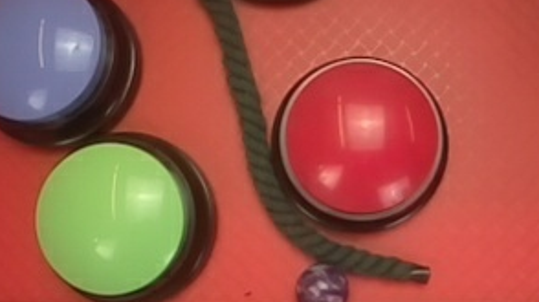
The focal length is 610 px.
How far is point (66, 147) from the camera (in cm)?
30.1
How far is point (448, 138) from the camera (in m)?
0.307
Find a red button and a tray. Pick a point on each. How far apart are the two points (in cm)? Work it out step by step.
Red button: at (360, 138), depth ≈ 27.7 cm
Tray: at (538, 112), depth ≈ 31.0 cm
Gap in the image plane ≈ 9.3 cm
Depth gap = 31.0 − 27.7 = 3.3 cm
Total distance = √(gap in the image plane² + depth gap²) = √(9.3² + 3.3²) = 9.9 cm
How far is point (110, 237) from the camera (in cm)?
26.9
